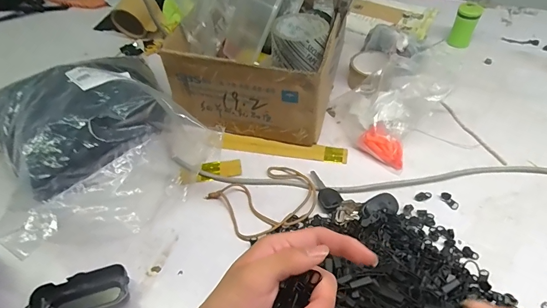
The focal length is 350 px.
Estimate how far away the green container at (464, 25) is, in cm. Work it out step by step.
Edges: (473, 3), (454, 47)
True size ≈ 10.5 cm
Apparent size = √((473 − 454)² + (47 − 3)²) = 48 px
Depth = focal length × true size ÷ apparent size = 350 × 10.5 ÷ 48 = 76.6 cm
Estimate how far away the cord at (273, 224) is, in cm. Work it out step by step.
Edges: (230, 219), (315, 185)
True size ≈ 13.5 cm
Apparent size = √((315 − 230)² + (219 − 185)²) = 92 px
Depth = focal length × true size ÷ apparent size = 350 × 13.5 ÷ 92 = 51.4 cm
